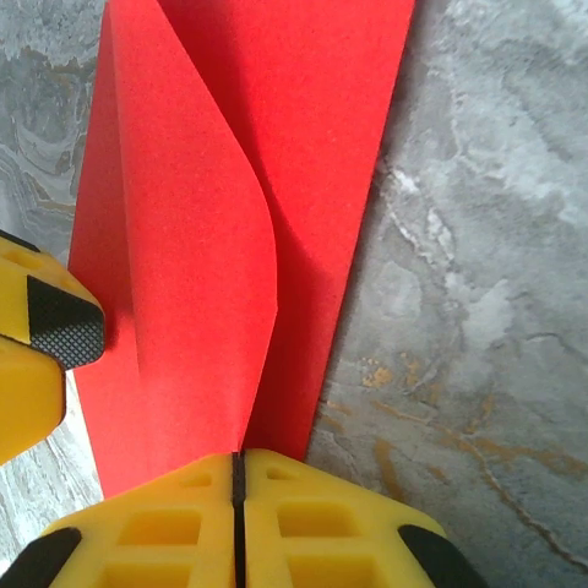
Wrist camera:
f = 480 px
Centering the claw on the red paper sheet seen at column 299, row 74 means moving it 1 centimetre to the right and 7 centimetres up.
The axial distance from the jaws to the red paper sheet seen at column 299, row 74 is 2 centimetres.
